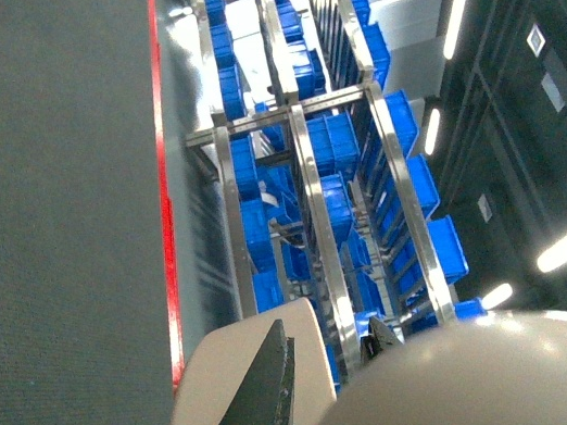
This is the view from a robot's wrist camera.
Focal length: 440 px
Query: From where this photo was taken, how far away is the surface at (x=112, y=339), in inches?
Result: About 13.6 in
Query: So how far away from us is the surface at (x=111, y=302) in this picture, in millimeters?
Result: About 361 mm
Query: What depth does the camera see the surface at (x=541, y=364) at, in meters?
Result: About 0.064 m
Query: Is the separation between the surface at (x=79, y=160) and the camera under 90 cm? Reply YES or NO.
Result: YES
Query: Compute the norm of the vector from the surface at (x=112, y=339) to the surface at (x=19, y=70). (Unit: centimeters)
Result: About 21.8 cm
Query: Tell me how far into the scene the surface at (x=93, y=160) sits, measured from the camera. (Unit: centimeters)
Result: About 40.1 cm
